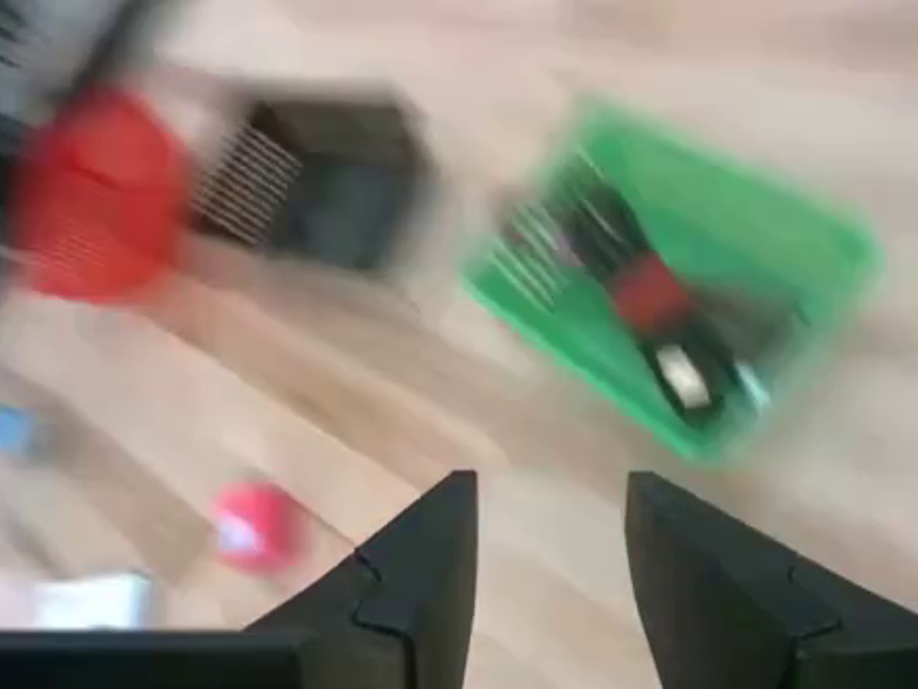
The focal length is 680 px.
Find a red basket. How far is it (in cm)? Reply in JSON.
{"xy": [100, 194], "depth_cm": 58.4}
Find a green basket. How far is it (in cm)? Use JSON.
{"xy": [740, 232], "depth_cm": 32.3}
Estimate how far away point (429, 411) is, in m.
0.383
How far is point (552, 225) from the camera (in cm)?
32.5
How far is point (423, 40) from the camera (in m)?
0.481
